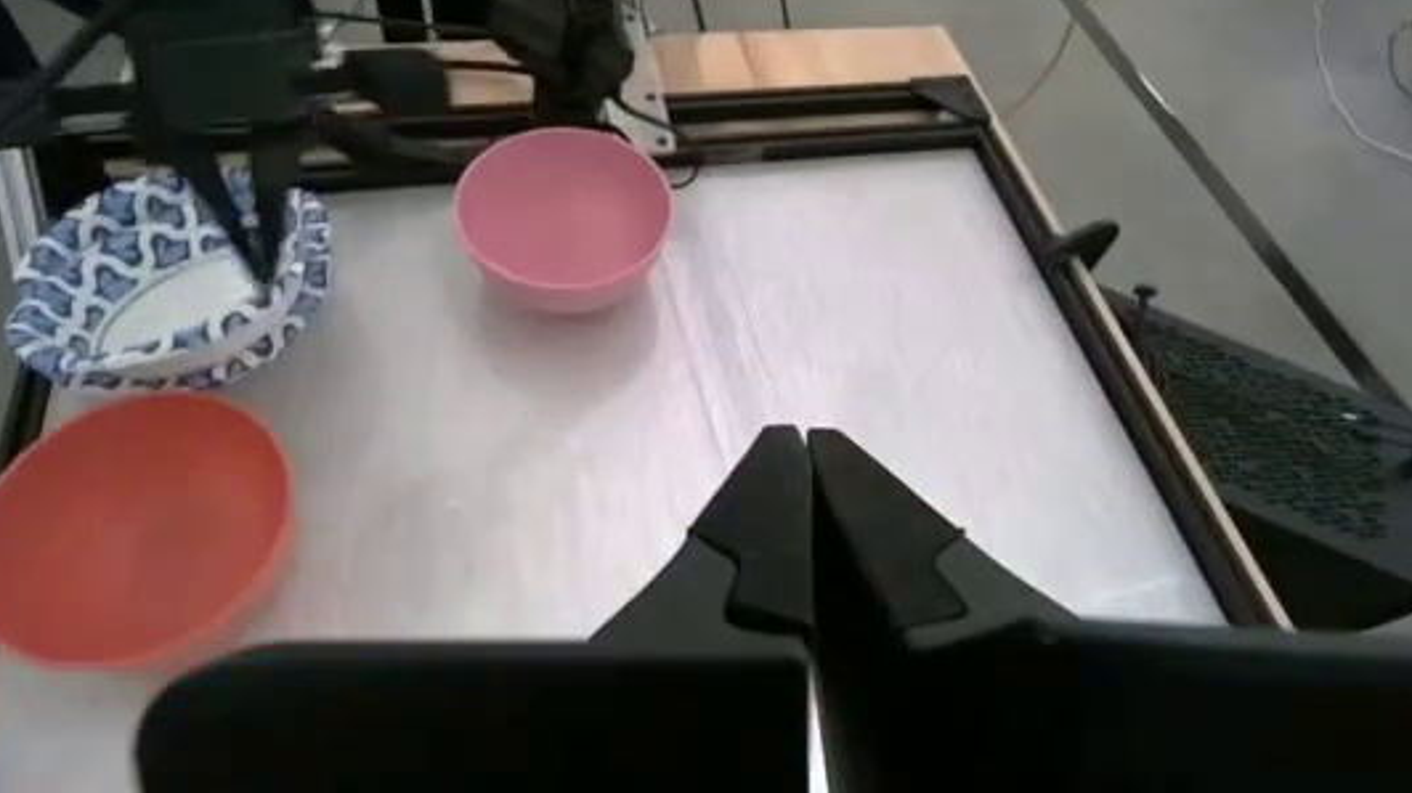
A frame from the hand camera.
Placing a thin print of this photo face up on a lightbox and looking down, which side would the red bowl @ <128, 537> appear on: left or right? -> left
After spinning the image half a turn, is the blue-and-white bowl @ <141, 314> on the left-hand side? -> no
